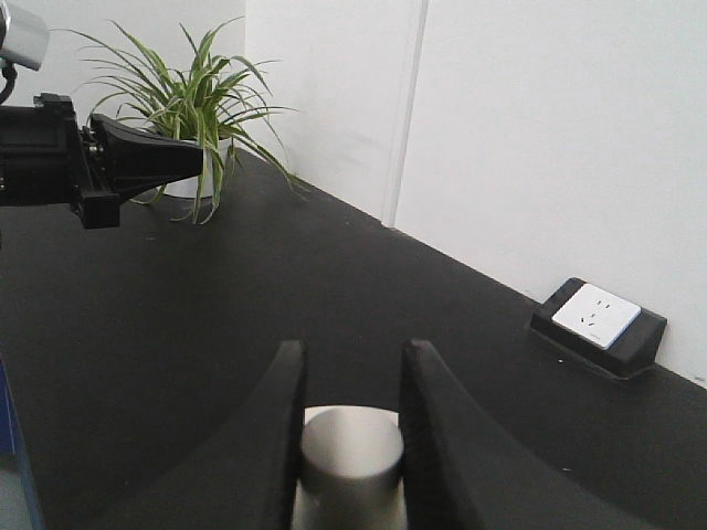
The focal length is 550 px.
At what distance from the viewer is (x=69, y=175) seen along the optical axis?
0.333m

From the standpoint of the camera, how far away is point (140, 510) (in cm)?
6.6

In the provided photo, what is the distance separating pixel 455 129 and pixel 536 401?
543mm

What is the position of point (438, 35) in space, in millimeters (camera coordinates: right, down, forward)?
(161, -397, 1020)

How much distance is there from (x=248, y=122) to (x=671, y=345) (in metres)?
1.267

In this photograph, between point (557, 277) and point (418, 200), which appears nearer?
point (557, 277)

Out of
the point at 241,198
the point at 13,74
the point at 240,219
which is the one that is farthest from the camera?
the point at 241,198

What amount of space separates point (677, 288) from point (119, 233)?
2.921ft

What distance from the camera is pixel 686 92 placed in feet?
2.282

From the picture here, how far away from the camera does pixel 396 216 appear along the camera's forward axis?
46.68 inches

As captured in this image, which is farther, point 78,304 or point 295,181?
point 295,181

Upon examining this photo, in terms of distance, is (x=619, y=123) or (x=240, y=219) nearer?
(x=619, y=123)

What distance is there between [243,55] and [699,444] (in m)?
1.466

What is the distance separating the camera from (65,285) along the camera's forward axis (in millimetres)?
784

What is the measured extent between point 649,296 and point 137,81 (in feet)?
4.413

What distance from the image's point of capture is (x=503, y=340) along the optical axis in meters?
0.780

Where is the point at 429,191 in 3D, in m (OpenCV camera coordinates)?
(0.155, -0.114, 1.092)

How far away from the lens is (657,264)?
75.8 centimetres

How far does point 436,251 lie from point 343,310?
1.137 feet

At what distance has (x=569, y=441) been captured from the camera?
1.946ft

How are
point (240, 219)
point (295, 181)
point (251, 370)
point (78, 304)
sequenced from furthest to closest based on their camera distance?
1. point (295, 181)
2. point (240, 219)
3. point (78, 304)
4. point (251, 370)

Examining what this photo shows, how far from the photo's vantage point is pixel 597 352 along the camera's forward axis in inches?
29.35

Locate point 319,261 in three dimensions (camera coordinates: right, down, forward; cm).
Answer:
(-5.7, 2.4, 96.9)
